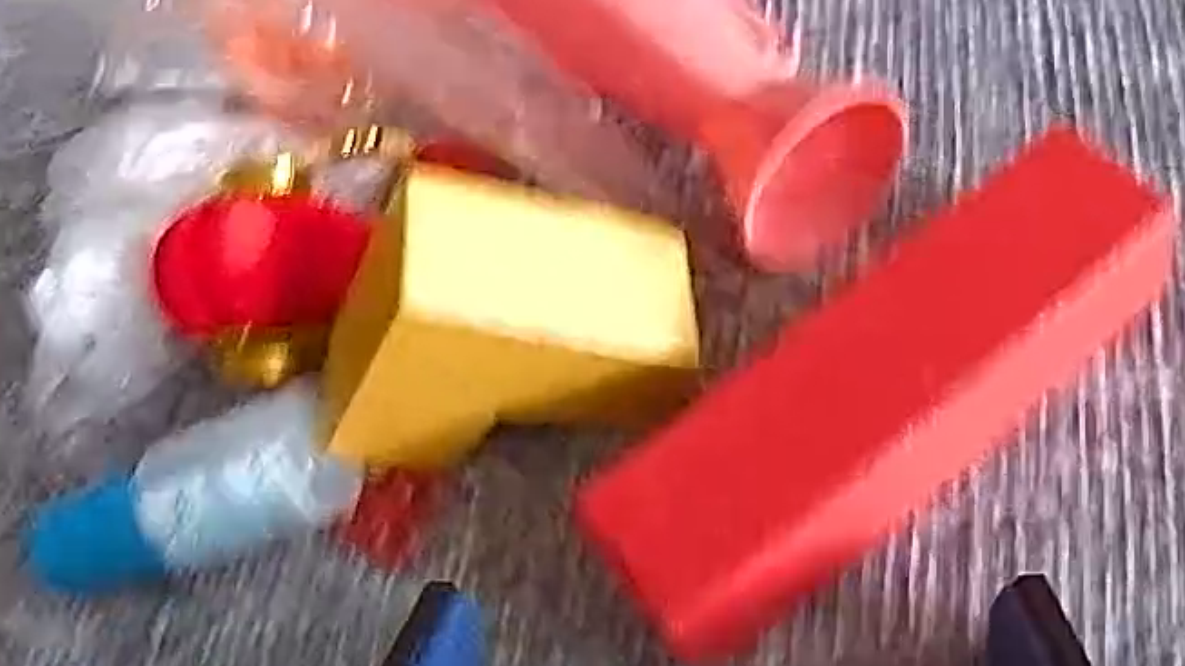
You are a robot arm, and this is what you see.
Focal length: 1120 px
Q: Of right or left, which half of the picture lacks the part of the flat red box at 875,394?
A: Left.
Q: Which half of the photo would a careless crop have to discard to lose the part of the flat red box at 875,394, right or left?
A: Right.
